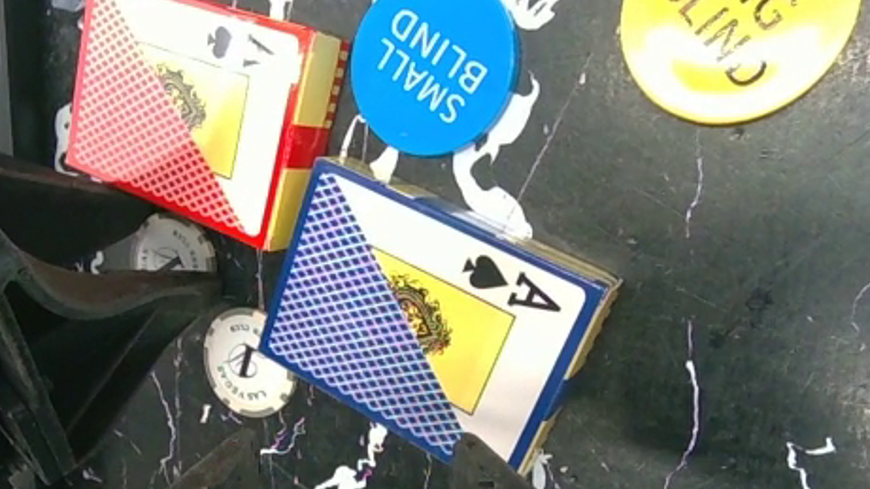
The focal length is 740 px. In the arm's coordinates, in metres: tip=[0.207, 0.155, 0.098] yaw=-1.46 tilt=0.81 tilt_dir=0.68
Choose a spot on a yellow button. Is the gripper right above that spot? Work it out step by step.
Yellow button: at (742, 2)
Spot straight below the gripper: (471, 385)
Offset right in the picture: about 0.059 m
Offset up in the picture: about 0.094 m
Picture right, in the arm's axes = (cos(yaw), sin(yaw)) = (cos(-1.46), sin(-1.46)) = (0.111, -0.994)
Picture up, in the arm's axes = (-sin(yaw), cos(yaw)) = (0.994, 0.111)
Move = offset right * picture right + offset up * picture up = 0.059 * (0.111, -0.994) + 0.094 * (0.994, 0.111) = (0.100, -0.048) m
Goal = tip + move = (0.207, 0.155) + (0.100, -0.048) = (0.307, 0.107) m
Length of the move = sqrt(0.100^2 + (-0.048)^2) = 0.111 m
Lined up (within 0.02 m)? 0.111 >= 0.02, so no
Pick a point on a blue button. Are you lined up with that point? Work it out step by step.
Blue button: at (436, 44)
Spot straight below the gripper: (471, 385)
Offset right in the picture: about -0.017 m
Offset up in the picture: about 0.092 m
Picture right, in the arm's axes = (cos(yaw), sin(yaw)) = (cos(-1.46), sin(-1.46)) = (0.111, -0.994)
Picture up, in the arm's axes = (-sin(yaw), cos(yaw)) = (0.994, 0.111)
Move = offset right * picture right + offset up * picture up = -0.017 * (0.111, -0.994) + 0.092 * (0.994, 0.111) = (0.090, 0.027) m
Goal = tip + move = (0.207, 0.155) + (0.090, 0.027) = (0.297, 0.182) m
Length of the move = sqrt(0.090^2 + 0.027^2) = 0.094 m
Lined up (within 0.02 m)? 0.094 >= 0.02, so no
